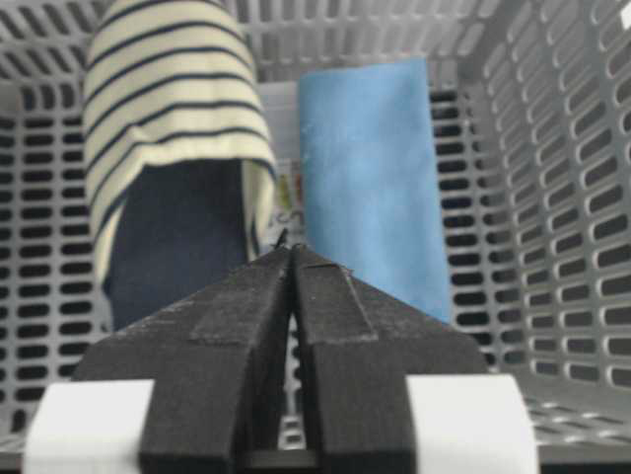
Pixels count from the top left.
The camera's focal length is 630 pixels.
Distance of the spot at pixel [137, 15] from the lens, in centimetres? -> ~37.1 cm.
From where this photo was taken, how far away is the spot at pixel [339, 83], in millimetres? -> ~364 mm.
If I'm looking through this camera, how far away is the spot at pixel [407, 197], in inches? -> ~13.7 in.
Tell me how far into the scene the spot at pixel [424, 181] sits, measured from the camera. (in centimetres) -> ~35.1 cm.
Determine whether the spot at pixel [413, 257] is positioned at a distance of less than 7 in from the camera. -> No.
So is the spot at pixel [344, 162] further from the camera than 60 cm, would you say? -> No.
